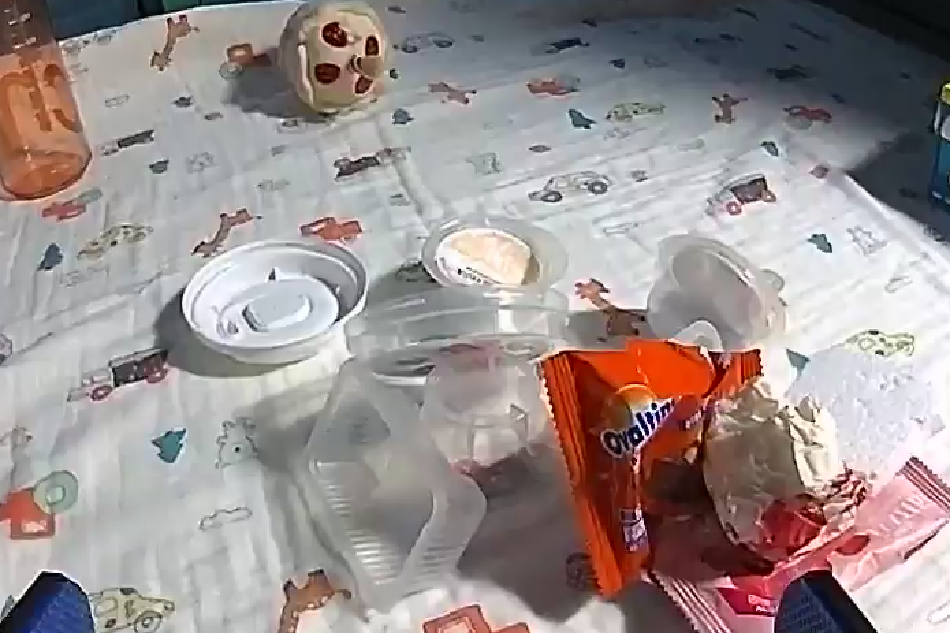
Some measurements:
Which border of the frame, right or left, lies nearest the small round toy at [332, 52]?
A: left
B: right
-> A
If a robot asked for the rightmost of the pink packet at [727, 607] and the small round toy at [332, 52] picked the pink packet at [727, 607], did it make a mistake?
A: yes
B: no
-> B
